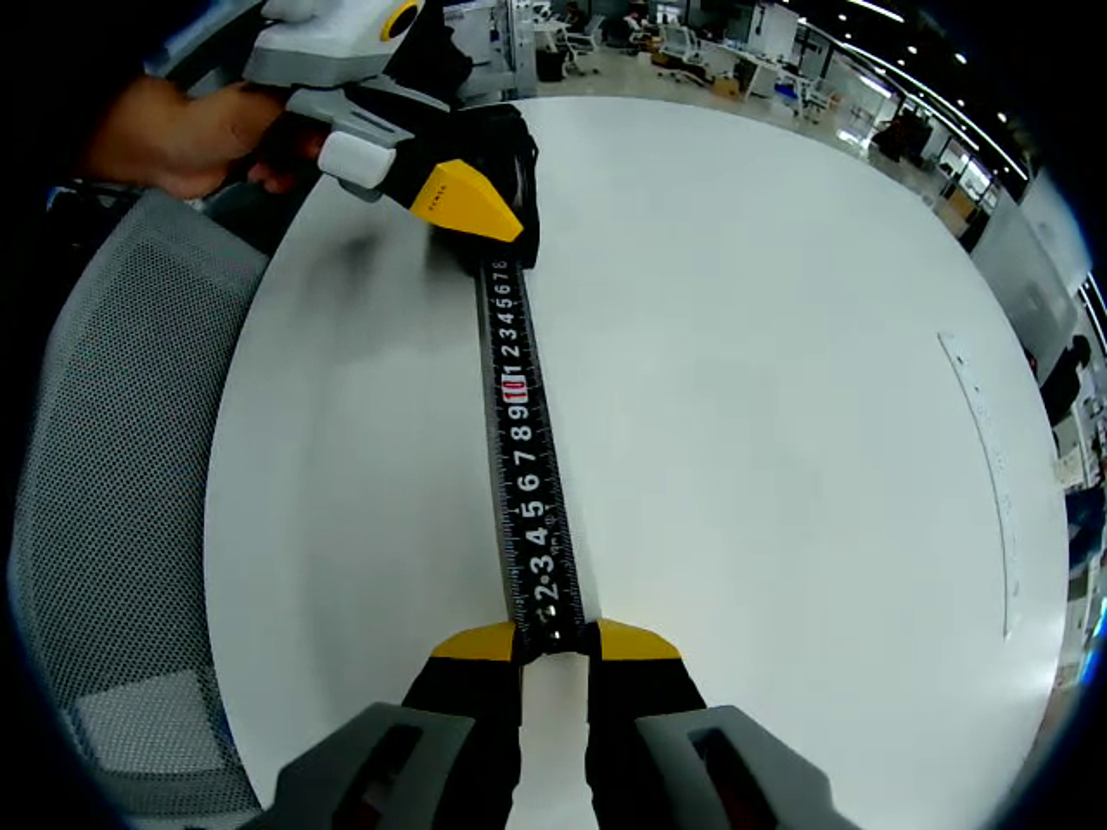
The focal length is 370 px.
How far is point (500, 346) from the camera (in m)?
0.143
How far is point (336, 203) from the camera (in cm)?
23.0
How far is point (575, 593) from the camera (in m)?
0.109
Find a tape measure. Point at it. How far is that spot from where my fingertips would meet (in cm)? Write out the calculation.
Where the fingertips would meet: pixel (568, 607), depth: about 12.5 cm
Tape measure: pixel (537, 543), depth: about 11.4 cm
Ahead = object depth - fingertip depth = 11.4 - 12.5 = -1.1 cm
Right of the fingertips: about -1.0 cm
Down from the fingertips: about -2.9 cm
Total distance = sqrt(ahead^2 + right^2 + down^2) = sqrt((-1.1)^2 + (-1.0)^2 + (-2.9)^2) = 3.3 cm
